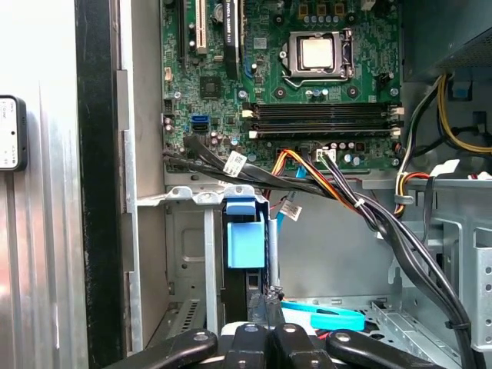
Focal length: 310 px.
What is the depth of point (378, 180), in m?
0.32
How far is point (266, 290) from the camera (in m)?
0.18
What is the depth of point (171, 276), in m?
0.33
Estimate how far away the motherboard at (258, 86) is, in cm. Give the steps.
Real span ≈ 24.4 cm
Edges: (163, 86), (399, 86)
Apparent span = 399 - 163 = 236 px
Depth = focal length × real span / apparent span = 310 × 24.4 / 236 = 32.1 cm
